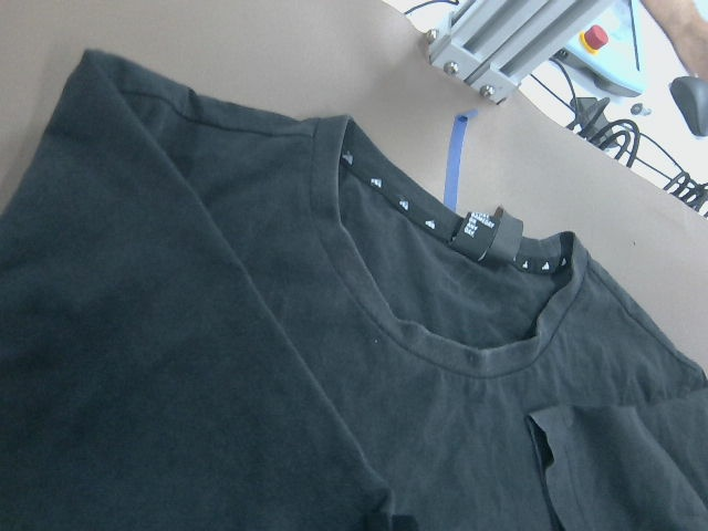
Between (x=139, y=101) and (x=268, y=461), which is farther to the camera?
(x=139, y=101)

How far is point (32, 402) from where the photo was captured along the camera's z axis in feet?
0.566

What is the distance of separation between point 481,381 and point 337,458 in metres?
0.097

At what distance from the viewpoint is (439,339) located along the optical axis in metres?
0.270

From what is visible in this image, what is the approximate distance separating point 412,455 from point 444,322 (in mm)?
73

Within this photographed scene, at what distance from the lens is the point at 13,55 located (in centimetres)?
21.5

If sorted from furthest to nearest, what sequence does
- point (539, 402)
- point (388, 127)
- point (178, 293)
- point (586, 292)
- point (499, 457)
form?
point (586, 292)
point (388, 127)
point (539, 402)
point (499, 457)
point (178, 293)

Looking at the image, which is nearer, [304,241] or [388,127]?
[304,241]

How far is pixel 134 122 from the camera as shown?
21.4 cm

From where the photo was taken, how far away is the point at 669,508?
0.953 ft

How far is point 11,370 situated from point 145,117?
11.8 centimetres

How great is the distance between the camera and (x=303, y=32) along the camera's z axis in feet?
1.007

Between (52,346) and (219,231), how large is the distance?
0.076 m

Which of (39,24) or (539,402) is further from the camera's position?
(539,402)

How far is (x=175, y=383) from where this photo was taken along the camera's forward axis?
0.638 ft

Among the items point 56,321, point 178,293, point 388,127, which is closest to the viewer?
point 56,321

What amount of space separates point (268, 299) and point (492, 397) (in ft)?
0.442

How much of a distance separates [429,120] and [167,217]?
0.194 m

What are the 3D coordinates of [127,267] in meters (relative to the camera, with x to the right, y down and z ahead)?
(-0.086, -0.001, 0.195)

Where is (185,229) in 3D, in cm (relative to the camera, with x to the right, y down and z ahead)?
(-7.0, -1.6, 21.2)

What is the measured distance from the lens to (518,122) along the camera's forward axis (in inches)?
15.20

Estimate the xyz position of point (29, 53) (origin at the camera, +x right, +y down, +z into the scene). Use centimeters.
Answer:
(-13.9, -9.2, 21.9)

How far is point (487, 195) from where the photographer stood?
342 millimetres
